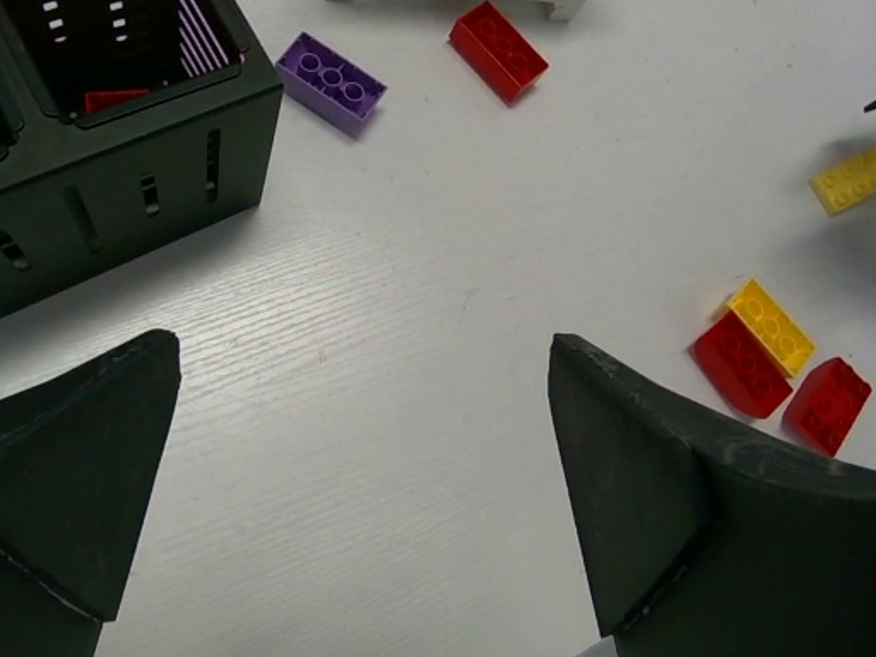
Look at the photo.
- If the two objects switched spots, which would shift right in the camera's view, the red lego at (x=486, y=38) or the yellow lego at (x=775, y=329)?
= the red lego
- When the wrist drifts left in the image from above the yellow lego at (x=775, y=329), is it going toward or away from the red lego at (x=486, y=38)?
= toward
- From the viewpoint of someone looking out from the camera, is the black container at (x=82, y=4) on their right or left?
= left
